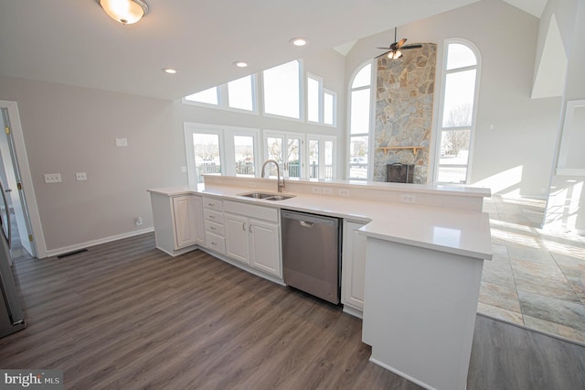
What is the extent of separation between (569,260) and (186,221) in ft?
16.1

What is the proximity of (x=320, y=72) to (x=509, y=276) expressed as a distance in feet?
24.2

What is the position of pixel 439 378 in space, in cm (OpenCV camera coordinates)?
(82, 102, 132)

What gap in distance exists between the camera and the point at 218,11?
1.74 metres

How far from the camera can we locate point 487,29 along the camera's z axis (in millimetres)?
6625

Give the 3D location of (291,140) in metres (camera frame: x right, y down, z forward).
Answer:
(-0.04, -1.66, 7.25)

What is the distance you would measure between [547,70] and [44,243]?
1034cm

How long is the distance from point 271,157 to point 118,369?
18.5 ft

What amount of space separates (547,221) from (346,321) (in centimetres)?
443

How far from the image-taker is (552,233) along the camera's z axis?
151 inches

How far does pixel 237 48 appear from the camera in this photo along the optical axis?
2.38 metres

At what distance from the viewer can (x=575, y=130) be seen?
3906 millimetres

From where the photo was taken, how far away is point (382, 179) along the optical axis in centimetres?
864

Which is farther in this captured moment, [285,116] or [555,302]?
[285,116]

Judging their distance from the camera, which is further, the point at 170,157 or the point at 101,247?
the point at 170,157

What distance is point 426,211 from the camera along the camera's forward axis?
6.37ft

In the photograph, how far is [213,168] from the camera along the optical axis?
5.31 metres

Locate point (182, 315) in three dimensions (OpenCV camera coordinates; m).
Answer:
(-0.95, 1.04, 2.05)

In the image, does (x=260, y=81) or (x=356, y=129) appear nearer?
(x=260, y=81)

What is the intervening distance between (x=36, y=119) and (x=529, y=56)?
1044 cm

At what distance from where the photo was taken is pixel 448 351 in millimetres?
1270

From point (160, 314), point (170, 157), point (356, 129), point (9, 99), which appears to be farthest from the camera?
point (356, 129)

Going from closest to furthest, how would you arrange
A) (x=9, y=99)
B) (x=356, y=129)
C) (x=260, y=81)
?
(x=9, y=99), (x=260, y=81), (x=356, y=129)
